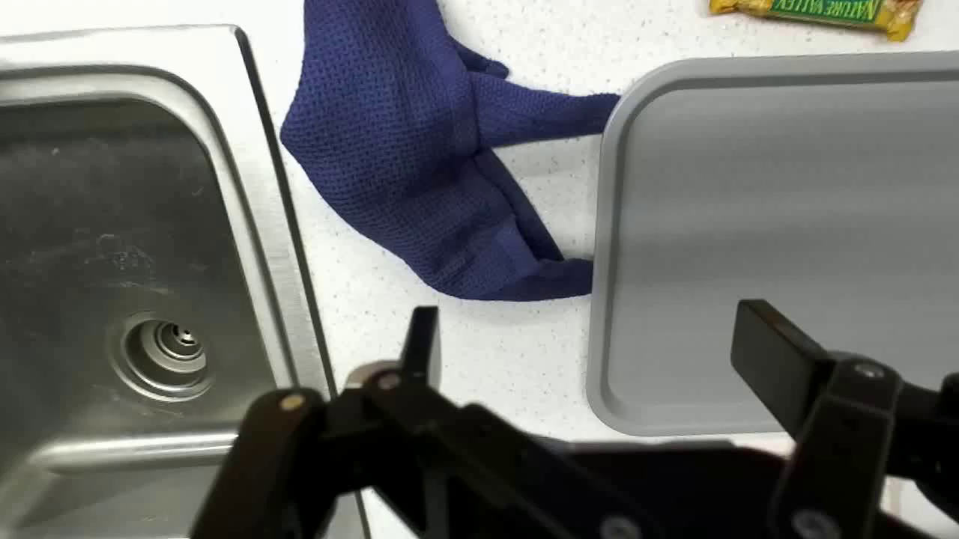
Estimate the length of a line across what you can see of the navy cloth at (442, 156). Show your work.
Actual span ≈ 15.6 cm
Endpoints: (425, 282), (459, 44)
Span in the image = √((459 − 425)² + (282 − 44)²) = 240 px
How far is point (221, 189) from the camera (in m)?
0.39
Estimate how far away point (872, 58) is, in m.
0.35
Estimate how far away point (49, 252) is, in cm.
54.8
